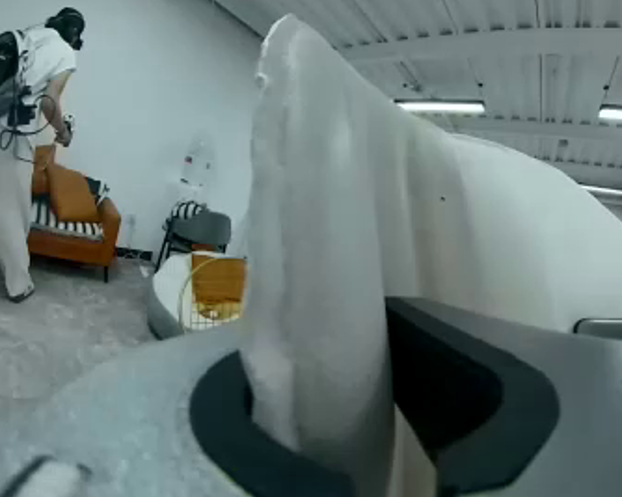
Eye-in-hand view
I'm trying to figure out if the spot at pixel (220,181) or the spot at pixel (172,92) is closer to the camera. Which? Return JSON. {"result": "spot at pixel (172,92)"}
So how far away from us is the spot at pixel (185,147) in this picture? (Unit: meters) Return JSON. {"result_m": 2.77}
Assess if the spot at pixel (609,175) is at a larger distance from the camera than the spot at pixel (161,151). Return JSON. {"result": true}
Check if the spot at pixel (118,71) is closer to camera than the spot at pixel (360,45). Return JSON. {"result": true}
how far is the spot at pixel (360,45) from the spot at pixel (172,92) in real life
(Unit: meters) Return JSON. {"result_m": 2.12}
